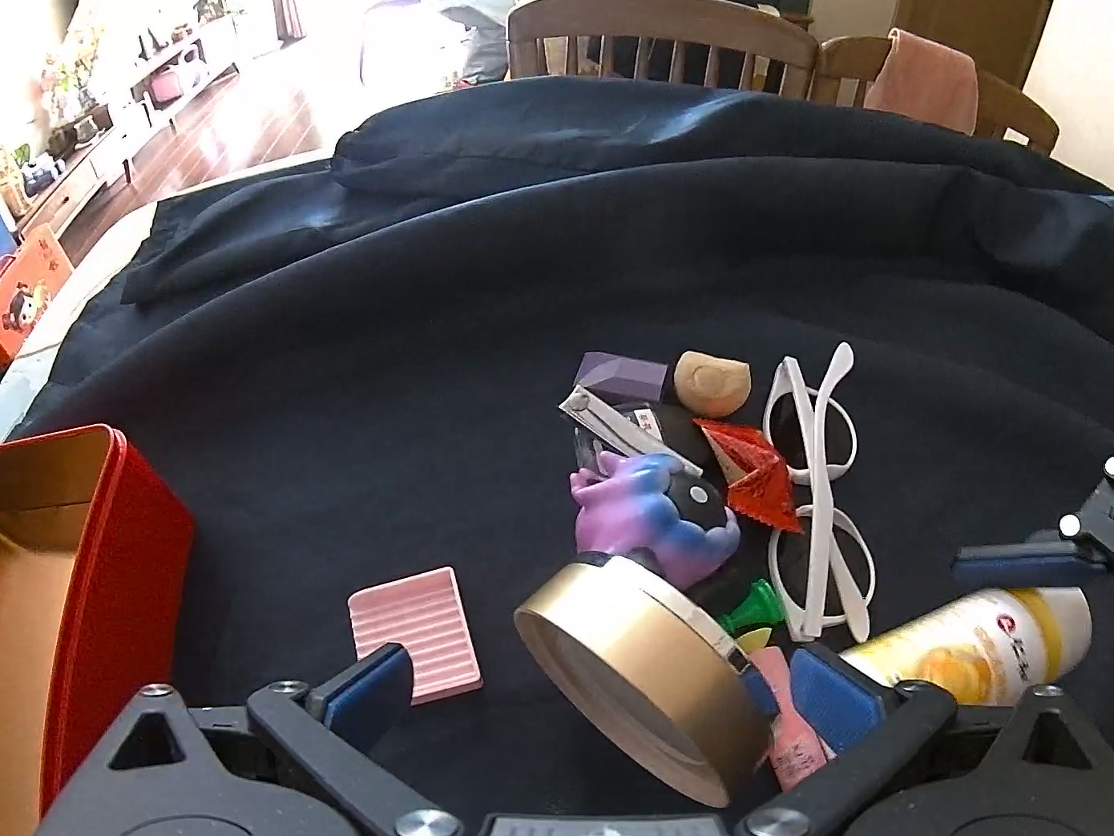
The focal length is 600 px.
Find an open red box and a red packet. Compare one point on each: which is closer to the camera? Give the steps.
Open red box: pixel (106, 581), depth ≈ 15.1 cm
Red packet: pixel (750, 471), depth ≈ 21.8 cm
Compare the depths: 15.1 < 21.8
Closer: open red box
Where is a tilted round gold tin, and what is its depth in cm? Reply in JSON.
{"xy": [643, 677], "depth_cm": 11.9}
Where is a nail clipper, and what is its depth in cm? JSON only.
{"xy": [610, 424], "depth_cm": 21.6}
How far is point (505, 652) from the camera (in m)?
0.196
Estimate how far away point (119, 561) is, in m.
0.160
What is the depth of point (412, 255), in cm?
24.0
